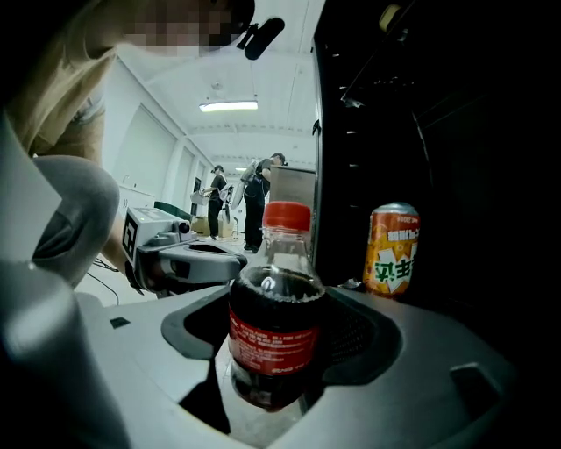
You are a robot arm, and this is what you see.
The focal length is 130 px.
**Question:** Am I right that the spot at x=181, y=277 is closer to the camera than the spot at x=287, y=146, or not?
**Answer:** yes

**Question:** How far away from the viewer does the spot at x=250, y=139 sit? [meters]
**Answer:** 3.74

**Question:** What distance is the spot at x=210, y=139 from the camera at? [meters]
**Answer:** 3.65

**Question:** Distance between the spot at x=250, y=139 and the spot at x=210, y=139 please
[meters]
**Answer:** 1.34

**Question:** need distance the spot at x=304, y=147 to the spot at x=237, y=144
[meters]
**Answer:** 2.25

